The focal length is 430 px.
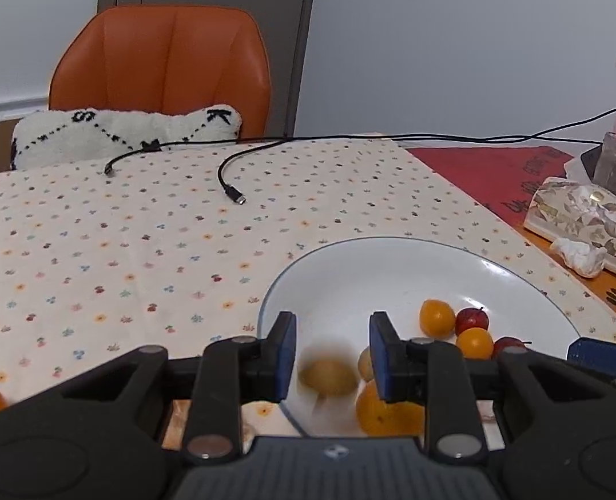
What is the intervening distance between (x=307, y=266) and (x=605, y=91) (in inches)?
31.93

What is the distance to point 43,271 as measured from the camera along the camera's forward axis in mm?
283

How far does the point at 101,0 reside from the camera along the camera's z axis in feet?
4.04

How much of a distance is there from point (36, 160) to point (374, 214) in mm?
640

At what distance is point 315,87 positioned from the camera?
169.3 cm

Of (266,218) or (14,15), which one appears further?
(14,15)

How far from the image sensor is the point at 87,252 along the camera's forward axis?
31.1 cm

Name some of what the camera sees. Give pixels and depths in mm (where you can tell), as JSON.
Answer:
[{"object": "orange chair", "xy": [162, 68], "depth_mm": 817}, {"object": "white plate", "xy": [397, 251], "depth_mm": 308}, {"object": "brown round fruit", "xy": [328, 377]}]

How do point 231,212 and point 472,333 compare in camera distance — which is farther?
point 231,212

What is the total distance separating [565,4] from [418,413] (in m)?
0.95

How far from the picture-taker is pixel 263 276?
31.7 centimetres

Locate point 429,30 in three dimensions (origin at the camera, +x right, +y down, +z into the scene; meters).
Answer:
(0.349, -0.639, 1.088)

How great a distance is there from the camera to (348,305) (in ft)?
0.93

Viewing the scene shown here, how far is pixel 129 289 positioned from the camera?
0.935ft

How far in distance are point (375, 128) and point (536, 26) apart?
69.0 centimetres

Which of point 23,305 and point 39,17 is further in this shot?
point 39,17

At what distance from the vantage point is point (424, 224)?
1.369 feet

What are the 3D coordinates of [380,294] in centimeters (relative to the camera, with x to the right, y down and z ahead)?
(5.1, 3.2, 29.6)
